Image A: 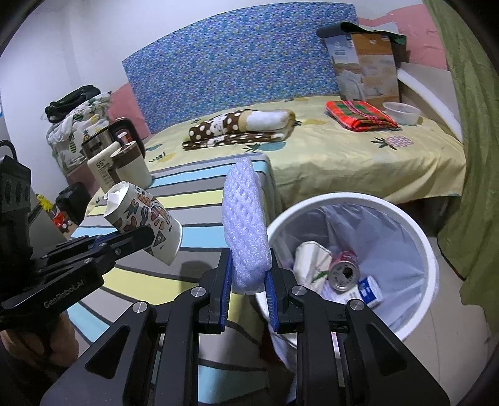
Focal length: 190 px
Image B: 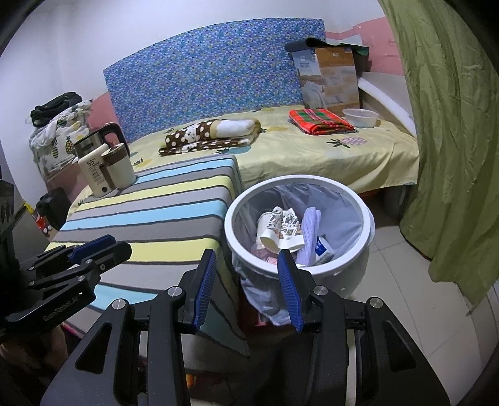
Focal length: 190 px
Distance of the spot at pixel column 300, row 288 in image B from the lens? Estimated at 79 millimetres.
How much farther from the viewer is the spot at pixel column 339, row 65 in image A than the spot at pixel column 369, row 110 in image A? About 188 millimetres further away.
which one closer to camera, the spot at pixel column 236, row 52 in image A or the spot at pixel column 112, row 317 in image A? The nearer one is the spot at pixel column 112, row 317 in image A.
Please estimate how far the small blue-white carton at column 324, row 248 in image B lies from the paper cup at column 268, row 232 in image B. Looks like 106 millimetres.
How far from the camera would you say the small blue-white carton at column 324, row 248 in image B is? About 306 millimetres.
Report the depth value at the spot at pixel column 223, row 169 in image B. About 485 millimetres from the camera.
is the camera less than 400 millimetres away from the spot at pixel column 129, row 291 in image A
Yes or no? yes
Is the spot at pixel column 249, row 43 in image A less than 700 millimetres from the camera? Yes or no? no
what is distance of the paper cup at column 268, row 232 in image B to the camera It's roughly 307 millimetres from the lens.
